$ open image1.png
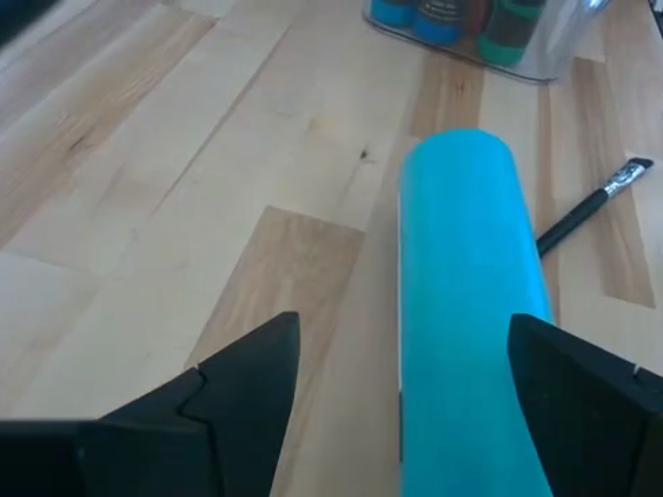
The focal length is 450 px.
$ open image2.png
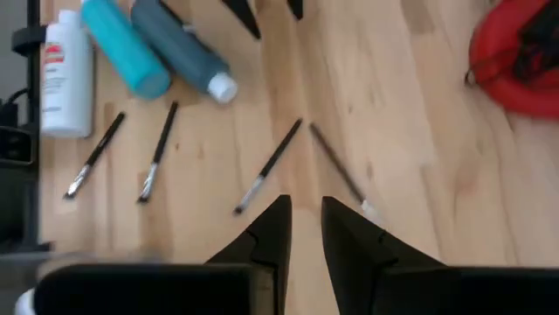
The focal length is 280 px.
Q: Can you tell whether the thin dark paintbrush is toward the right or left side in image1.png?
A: Right.
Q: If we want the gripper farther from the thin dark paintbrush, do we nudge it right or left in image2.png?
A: Right.
